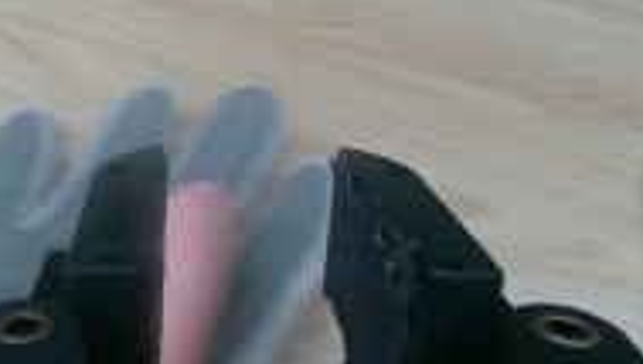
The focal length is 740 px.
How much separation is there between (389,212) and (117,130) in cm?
16.5

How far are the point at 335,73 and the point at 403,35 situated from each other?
34 mm

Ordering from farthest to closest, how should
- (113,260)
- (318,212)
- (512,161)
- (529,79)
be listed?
1. (529,79)
2. (512,161)
3. (318,212)
4. (113,260)

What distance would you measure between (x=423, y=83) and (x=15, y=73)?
15.4cm

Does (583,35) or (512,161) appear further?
(583,35)

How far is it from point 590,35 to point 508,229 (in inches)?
3.87

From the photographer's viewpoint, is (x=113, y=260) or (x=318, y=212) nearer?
(x=113, y=260)

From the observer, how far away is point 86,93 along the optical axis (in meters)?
0.266

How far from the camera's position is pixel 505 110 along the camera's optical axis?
0.927ft

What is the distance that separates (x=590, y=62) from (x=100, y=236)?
0.259 metres

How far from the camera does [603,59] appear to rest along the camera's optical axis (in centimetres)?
30.1

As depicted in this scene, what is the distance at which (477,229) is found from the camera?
0.253 meters

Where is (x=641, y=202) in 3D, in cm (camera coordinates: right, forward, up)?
(10.2, 26.7, -0.7)

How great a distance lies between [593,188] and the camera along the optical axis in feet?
0.878

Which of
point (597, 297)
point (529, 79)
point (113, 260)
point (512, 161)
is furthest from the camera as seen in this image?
point (529, 79)

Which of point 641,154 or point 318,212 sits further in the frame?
point 641,154

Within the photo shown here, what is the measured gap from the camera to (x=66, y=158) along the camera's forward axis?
0.817 feet

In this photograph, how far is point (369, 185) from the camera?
96 mm

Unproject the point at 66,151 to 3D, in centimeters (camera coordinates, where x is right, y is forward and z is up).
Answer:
(-9.0, 25.0, 1.1)

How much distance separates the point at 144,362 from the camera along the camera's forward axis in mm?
75

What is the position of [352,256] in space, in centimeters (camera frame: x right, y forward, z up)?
(0.3, 9.7, -0.9)

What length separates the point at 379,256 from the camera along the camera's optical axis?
0.288 ft

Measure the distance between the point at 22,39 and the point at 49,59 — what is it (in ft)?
0.055
